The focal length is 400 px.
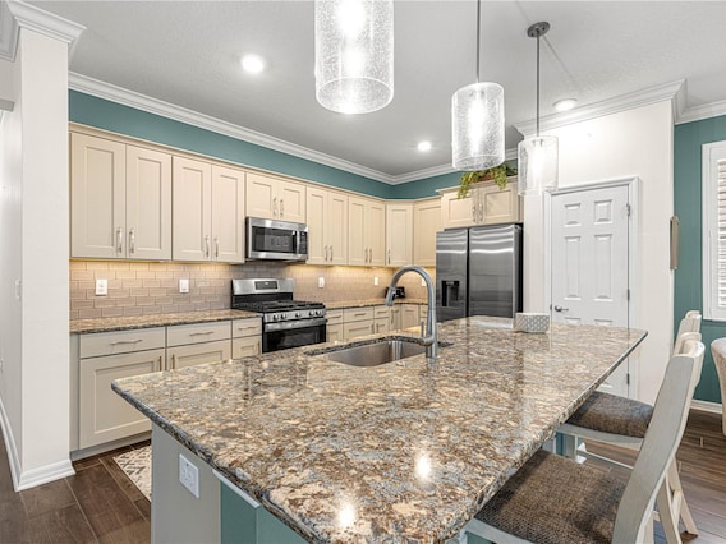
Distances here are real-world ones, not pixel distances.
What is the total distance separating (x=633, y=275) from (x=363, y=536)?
365cm

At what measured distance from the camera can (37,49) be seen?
2277 mm

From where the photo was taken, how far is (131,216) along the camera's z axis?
10.2ft

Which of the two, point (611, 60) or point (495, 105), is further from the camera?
point (611, 60)

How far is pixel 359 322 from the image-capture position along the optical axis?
4.64 meters

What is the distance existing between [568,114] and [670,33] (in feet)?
3.77

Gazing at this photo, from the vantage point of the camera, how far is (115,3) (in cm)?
219

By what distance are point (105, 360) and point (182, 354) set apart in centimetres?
51

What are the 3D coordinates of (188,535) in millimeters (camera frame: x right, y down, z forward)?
(-521, 787, 1169)

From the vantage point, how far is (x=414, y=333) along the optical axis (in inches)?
85.0

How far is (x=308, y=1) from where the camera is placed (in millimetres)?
2218

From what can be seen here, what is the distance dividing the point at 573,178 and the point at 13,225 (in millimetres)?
4409

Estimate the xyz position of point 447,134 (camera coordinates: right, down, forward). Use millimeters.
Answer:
(897, -1454, 4209)

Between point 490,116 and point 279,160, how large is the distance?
121 inches

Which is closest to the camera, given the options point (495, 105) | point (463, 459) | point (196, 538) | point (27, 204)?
point (463, 459)

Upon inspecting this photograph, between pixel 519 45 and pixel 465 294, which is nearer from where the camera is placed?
pixel 519 45

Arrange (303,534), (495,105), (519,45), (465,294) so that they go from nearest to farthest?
(303,534) < (495,105) < (519,45) < (465,294)

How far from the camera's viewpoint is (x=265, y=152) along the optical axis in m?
4.32

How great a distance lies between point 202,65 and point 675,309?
15.1ft

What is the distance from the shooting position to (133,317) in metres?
3.26

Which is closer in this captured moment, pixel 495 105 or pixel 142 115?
pixel 495 105

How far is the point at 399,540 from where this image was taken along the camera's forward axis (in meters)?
0.50

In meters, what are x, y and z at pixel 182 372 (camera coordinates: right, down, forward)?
(-0.62, 0.35, 1.35)
